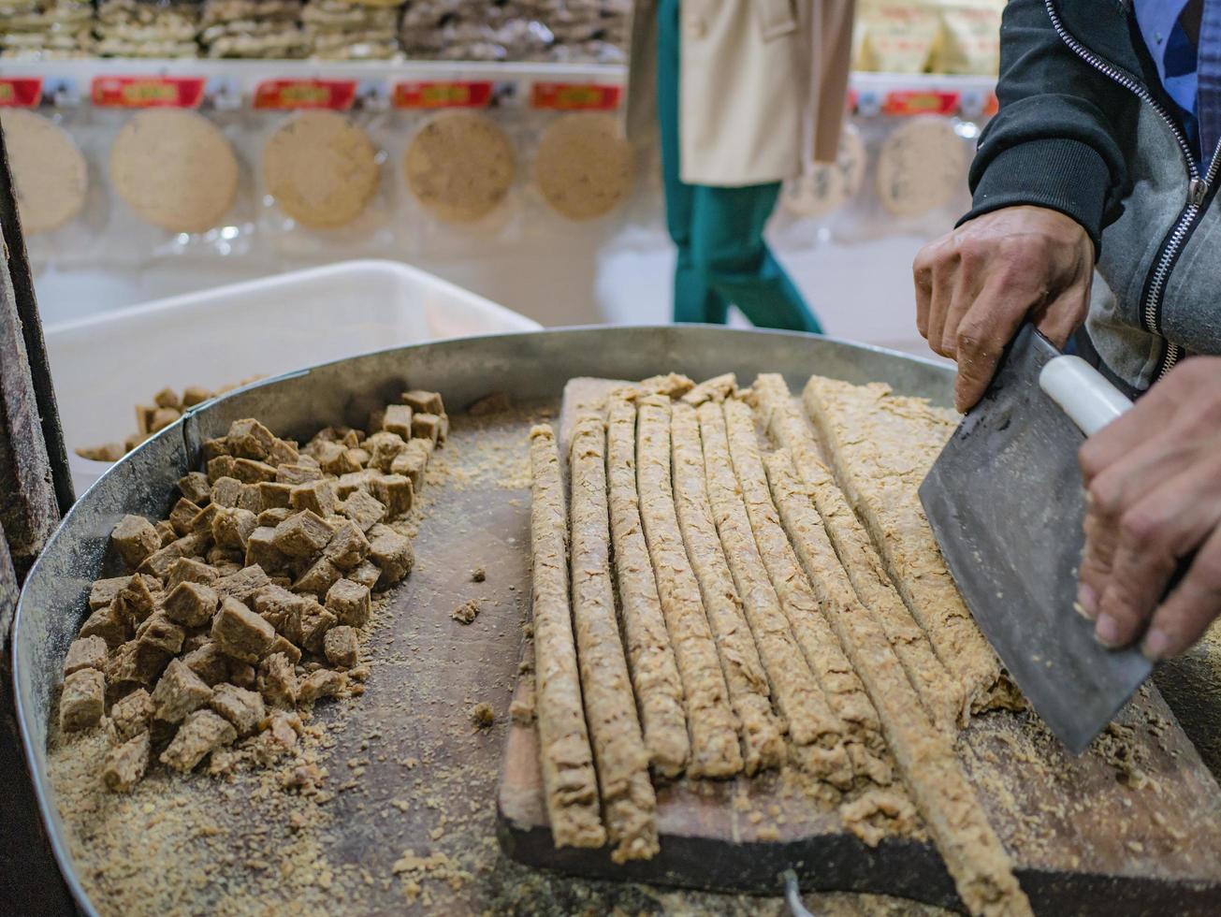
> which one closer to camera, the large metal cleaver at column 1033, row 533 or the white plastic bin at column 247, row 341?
The large metal cleaver
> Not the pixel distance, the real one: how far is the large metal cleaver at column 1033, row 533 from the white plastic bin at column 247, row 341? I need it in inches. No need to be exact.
Around 33 inches
